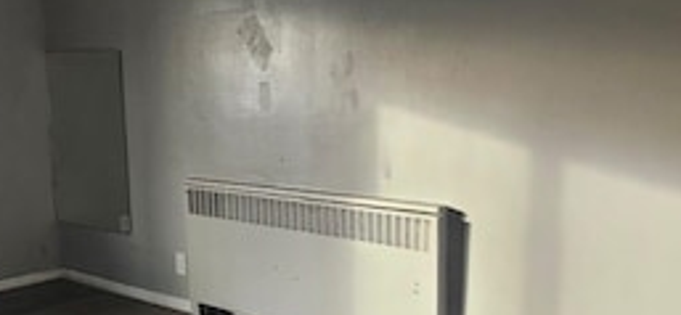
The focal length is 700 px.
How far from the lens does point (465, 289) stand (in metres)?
2.88

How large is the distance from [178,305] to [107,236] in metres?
0.72

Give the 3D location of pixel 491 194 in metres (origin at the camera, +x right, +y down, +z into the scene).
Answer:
(0.62, 0.15, 2.78)

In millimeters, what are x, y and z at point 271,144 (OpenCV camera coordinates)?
(-328, -58, 3488)

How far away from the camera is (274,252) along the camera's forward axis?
3.44 metres

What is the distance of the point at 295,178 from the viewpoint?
3408 mm

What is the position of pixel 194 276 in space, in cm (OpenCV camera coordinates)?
(-77, 65, 380)

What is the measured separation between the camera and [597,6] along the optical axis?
2450 millimetres

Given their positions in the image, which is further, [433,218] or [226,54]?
[226,54]

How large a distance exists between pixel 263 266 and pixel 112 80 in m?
1.59

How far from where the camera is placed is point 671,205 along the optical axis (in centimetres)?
235

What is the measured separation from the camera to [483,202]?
280 cm

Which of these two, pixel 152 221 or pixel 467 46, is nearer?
pixel 467 46

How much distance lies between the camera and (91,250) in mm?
4531

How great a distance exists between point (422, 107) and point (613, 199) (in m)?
0.88

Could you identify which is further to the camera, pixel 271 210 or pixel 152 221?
pixel 152 221

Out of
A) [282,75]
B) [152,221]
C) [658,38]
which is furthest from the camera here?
[152,221]

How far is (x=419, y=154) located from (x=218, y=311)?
164 cm

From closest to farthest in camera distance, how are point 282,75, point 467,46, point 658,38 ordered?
point 658,38
point 467,46
point 282,75

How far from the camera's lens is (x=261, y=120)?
3.52 metres

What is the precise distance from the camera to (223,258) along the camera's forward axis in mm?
3659

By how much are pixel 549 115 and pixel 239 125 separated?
1646 mm

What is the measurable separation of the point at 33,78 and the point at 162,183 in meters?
1.23
